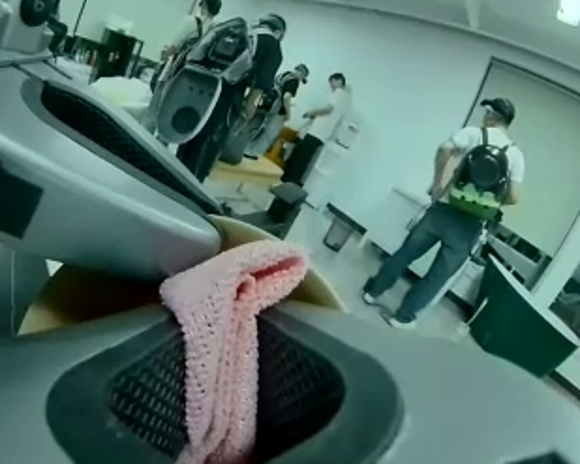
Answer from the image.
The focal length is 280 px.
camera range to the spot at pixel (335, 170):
3322mm
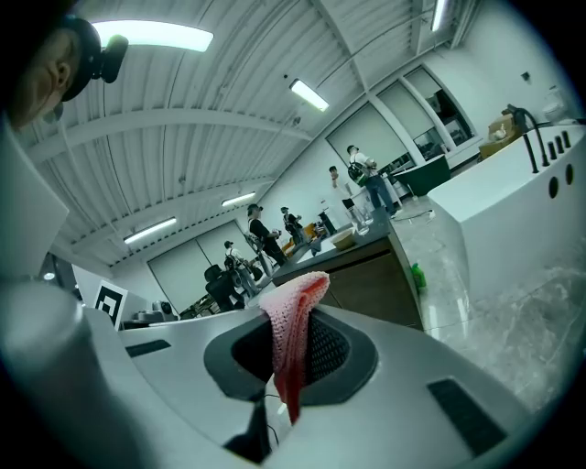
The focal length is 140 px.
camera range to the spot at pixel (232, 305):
1958mm
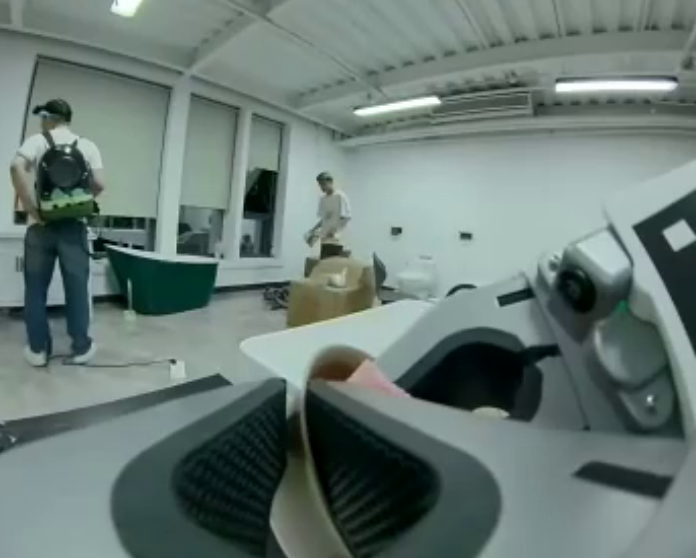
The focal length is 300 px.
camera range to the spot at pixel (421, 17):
2083mm
